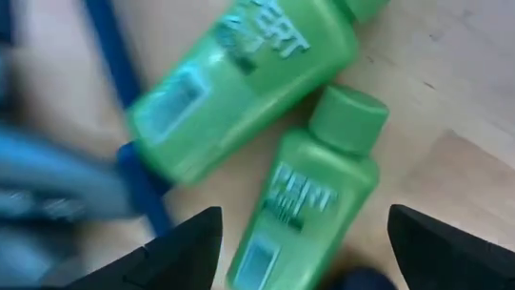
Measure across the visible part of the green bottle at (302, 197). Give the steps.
True size ≈ 3.0 cm
Edges: (269, 178), (348, 225)
Size in pixels = √((348 - 269)² + (225 - 178)²) = 92 px
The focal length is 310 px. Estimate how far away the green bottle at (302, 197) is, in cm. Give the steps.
Distance from the camera = focal length × true size / size in pixels = 310 × 3.0 / 92 = 10.1 cm
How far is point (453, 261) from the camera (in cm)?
7.3
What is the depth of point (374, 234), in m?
0.128
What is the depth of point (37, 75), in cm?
13.4
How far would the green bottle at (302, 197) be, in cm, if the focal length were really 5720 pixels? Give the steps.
Distance from the camera = focal length × true size / size in pixels = 5720 × 3.0 / 92 = 186.5 cm
